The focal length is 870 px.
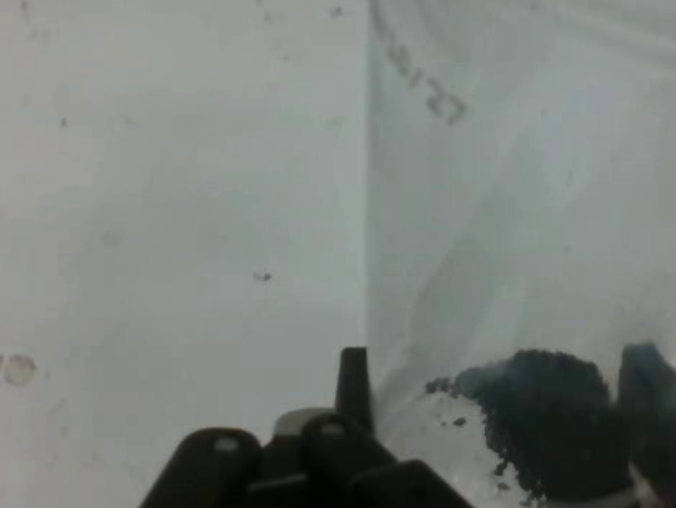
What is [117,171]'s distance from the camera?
0.398 metres

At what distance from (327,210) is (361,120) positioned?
0.055 meters

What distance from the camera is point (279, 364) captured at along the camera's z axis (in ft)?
1.148

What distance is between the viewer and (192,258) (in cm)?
37.5

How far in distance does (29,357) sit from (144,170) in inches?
3.87

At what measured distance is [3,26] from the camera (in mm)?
443

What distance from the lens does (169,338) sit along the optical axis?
0.355m

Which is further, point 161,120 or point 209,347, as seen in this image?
point 161,120

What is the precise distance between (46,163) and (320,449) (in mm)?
309

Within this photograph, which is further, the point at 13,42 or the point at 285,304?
the point at 13,42

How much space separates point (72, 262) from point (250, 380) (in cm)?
9.5

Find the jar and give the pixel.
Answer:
(587,173)

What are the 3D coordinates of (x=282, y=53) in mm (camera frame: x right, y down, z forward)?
(-28, -101, 436)

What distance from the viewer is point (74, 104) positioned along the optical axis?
0.418 m

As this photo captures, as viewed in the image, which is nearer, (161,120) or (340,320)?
(340,320)

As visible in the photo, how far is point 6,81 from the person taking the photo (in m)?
0.425

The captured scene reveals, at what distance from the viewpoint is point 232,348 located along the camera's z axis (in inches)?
13.91

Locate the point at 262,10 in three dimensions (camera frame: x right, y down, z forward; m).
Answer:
(-0.039, -0.127, 0.452)
